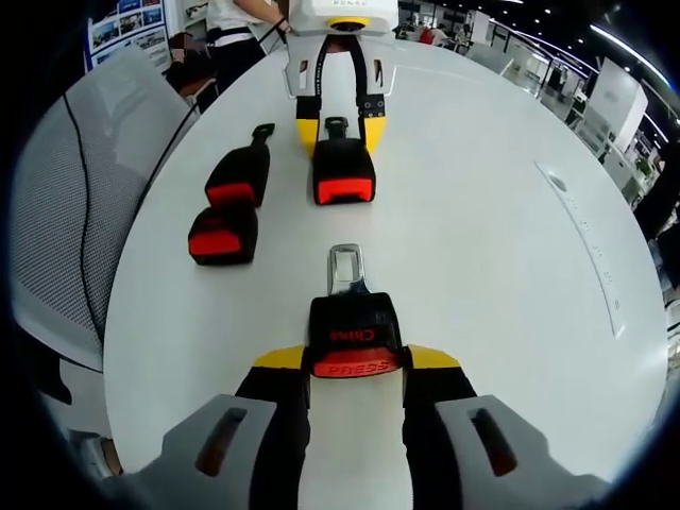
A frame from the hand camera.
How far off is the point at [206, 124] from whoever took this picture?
~29.4 cm
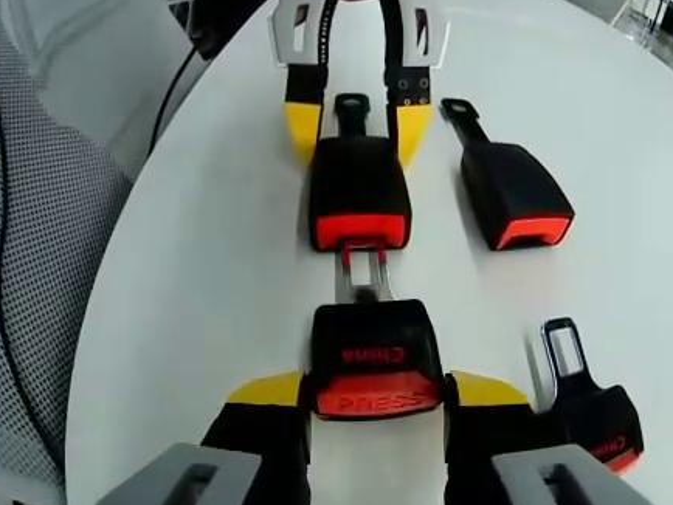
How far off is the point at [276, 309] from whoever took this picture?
~15.9 cm
